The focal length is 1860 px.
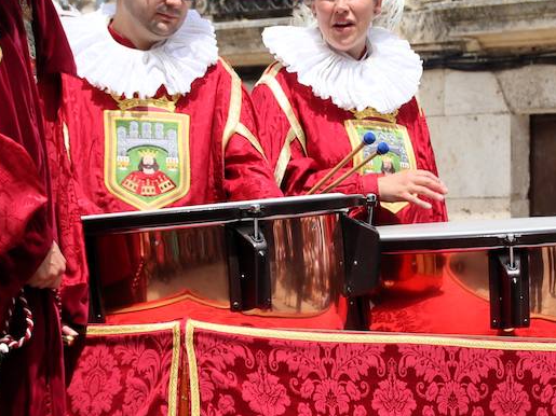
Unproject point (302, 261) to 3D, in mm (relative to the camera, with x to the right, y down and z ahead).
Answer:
(59, 127, 4436)

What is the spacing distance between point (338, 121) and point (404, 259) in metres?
1.30

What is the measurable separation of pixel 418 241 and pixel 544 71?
11771 millimetres

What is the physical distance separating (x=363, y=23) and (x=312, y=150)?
48 centimetres

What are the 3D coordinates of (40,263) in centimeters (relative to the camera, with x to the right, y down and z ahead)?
(-52, 12, 405)

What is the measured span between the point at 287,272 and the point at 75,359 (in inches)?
21.2

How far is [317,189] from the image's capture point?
540cm

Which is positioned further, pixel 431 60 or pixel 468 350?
pixel 431 60

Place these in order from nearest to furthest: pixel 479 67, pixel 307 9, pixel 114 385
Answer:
pixel 114 385
pixel 307 9
pixel 479 67

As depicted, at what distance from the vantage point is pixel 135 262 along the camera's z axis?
4.36 m

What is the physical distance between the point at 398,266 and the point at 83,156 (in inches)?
44.7

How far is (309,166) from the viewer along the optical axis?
5884 millimetres

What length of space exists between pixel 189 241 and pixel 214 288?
0.13 meters

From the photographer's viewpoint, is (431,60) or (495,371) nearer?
(495,371)

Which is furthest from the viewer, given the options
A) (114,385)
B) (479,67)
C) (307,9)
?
(479,67)

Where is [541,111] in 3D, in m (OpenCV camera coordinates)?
(2.32, -0.85, 16.39)

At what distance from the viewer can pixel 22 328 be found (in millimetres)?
4105

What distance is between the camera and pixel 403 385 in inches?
175

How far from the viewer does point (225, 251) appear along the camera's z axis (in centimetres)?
434

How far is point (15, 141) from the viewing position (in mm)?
4044

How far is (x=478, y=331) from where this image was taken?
473 centimetres

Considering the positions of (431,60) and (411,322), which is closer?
(411,322)

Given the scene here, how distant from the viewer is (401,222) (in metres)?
6.13
